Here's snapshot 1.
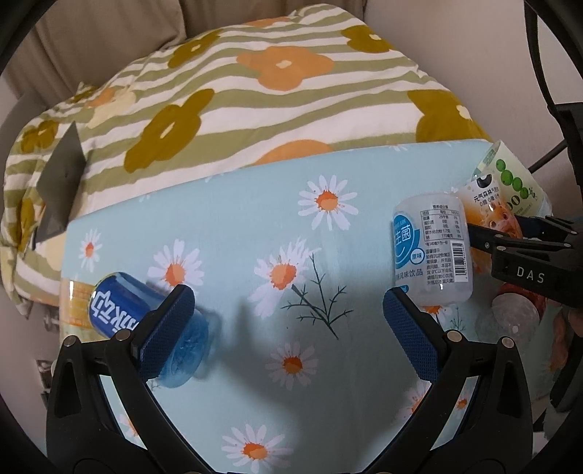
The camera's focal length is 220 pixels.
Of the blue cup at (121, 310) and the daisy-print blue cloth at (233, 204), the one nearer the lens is the blue cup.
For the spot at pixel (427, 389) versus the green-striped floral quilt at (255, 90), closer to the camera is the spot at pixel (427, 389).
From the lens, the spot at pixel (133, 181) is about forty-five centimetres away.
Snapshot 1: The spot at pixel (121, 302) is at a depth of twelve centimetres.
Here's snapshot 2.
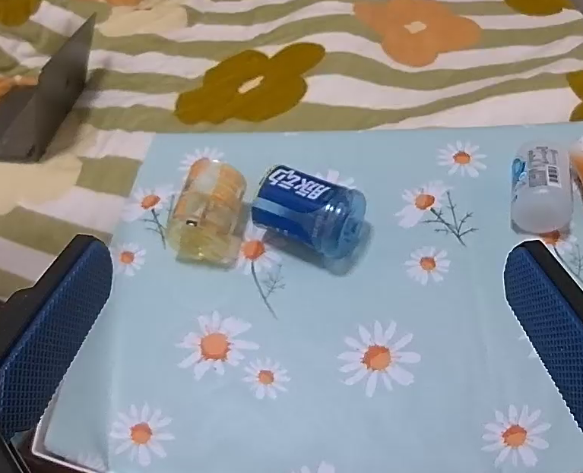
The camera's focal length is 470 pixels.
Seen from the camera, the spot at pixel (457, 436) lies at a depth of thirty-two centimetres.
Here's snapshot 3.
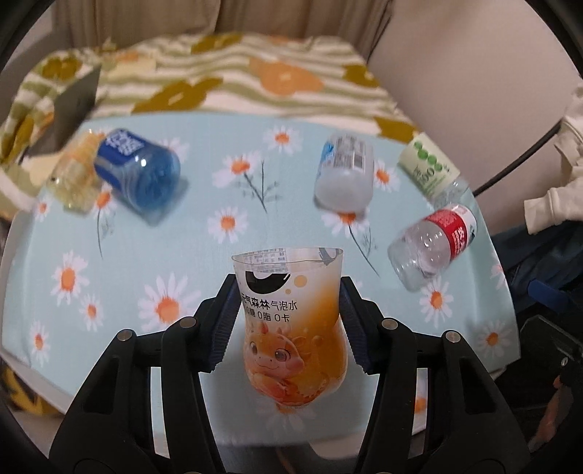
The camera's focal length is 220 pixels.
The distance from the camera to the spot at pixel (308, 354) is nine centimetres.
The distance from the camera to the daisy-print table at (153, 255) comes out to eighteen centimetres.
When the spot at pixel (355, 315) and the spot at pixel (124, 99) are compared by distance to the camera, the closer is the spot at pixel (355, 315).
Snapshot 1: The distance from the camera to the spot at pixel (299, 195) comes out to twenty centimetres.
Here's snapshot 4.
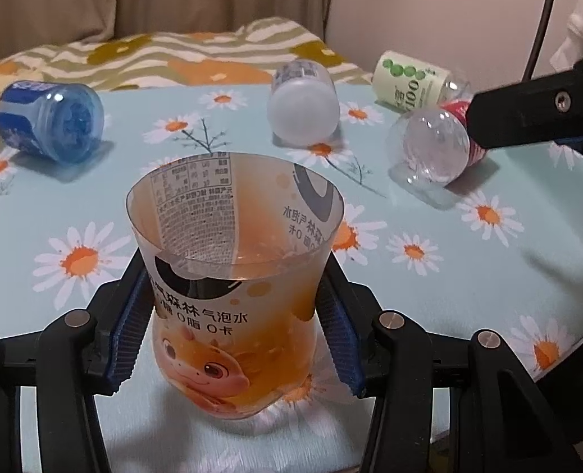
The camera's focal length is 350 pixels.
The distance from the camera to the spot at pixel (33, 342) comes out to seven centimetres.
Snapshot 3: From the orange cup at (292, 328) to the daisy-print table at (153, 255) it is sixteen centimetres.
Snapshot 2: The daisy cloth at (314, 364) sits thirty-seven centimetres from the camera.
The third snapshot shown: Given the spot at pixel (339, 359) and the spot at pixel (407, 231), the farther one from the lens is the spot at pixel (407, 231).
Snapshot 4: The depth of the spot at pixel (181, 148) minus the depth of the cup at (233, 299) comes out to eighteen centimetres.
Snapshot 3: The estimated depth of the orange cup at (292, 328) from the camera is nine centimetres.
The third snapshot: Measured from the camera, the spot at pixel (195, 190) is twenty-two centimetres away.
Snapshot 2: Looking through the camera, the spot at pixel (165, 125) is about eighty-four centimetres away.
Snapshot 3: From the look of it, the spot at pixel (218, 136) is twenty-seven centimetres from the camera.
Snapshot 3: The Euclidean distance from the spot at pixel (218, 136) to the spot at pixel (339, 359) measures twenty-seven centimetres.
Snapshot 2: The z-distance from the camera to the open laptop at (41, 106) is seventy-four centimetres.
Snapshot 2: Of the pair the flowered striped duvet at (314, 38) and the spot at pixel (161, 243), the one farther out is the flowered striped duvet at (314, 38).
